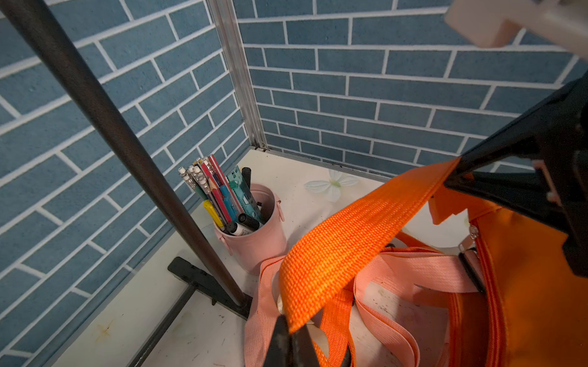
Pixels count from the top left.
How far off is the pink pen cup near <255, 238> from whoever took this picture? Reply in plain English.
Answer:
The camera sees the pink pen cup near <255, 238> at a depth of 10.8 inches.
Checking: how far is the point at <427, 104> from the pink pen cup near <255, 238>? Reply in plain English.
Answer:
Going straight from the point at <427, 104> to the pink pen cup near <255, 238> covers 13.9 inches.
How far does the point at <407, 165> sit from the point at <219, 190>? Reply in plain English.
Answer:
Straight-line distance, the point at <219, 190> to the point at <407, 165>: 15.6 inches.
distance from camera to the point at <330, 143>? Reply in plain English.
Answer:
The camera sees the point at <330, 143> at a depth of 20.6 inches.
